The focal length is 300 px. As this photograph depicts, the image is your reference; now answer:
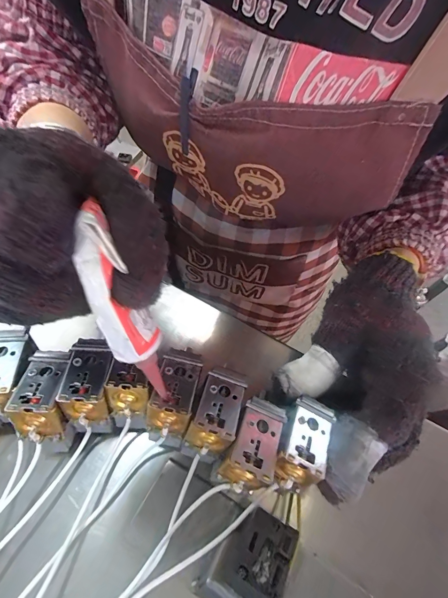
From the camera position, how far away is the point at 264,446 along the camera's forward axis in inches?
6.21

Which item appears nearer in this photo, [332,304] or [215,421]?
[215,421]

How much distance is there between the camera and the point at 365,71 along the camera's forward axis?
160mm

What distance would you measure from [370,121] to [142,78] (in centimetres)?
14.5

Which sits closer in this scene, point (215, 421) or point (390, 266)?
point (215, 421)

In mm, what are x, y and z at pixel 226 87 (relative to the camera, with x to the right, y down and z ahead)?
(1, -134, 192)

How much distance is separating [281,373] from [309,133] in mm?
146

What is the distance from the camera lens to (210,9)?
0.170 metres

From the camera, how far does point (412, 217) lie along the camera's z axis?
0.823 feet

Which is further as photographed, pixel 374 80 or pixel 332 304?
pixel 332 304

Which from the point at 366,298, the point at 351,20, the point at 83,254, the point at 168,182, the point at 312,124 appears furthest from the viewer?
the point at 168,182

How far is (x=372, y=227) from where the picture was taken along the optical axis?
259mm

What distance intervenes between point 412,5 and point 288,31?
6.1 centimetres

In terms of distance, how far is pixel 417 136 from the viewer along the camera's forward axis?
182mm

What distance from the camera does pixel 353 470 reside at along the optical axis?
6.04 inches

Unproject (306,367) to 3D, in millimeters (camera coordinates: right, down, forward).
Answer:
(51, 43, 189)

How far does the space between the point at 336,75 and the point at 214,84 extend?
0.075 m

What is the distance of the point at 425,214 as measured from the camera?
0.823ft

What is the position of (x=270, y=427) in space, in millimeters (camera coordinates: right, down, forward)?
(25, 70, 166)

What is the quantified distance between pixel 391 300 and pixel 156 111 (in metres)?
0.199

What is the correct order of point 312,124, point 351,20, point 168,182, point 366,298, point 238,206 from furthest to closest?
point 168,182
point 238,206
point 366,298
point 312,124
point 351,20

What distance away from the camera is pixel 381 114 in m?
0.170
